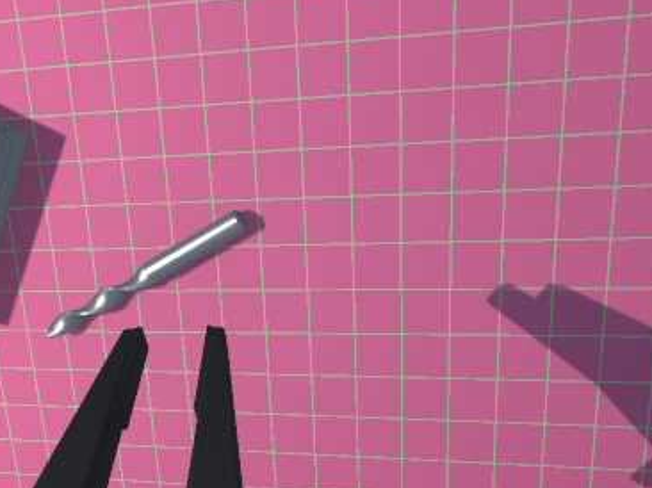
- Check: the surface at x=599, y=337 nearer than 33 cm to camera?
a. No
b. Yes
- b. Yes
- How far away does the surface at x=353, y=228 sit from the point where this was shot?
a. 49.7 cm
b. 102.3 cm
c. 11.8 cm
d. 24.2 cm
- d. 24.2 cm
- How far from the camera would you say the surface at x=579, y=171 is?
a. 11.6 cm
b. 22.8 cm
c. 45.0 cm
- b. 22.8 cm
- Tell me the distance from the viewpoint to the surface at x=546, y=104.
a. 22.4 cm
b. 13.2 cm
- a. 22.4 cm
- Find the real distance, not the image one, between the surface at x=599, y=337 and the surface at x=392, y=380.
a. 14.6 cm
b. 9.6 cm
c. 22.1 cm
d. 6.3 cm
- b. 9.6 cm
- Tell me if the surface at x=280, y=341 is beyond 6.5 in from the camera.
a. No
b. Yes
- b. Yes
